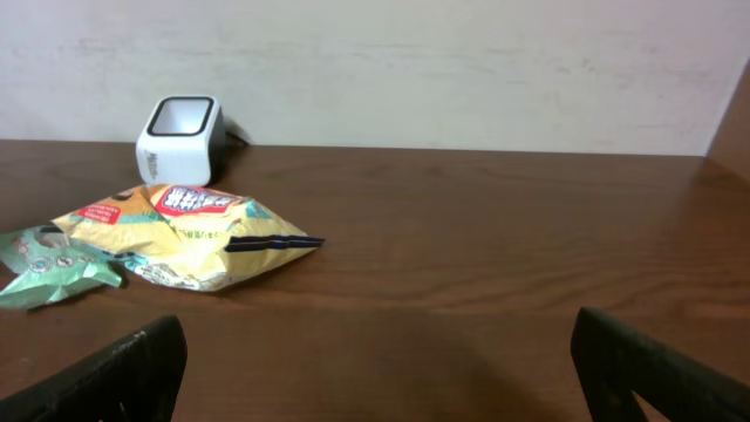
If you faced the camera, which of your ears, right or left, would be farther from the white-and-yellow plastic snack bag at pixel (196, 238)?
left

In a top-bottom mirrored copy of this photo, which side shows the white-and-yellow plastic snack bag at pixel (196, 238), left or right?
left

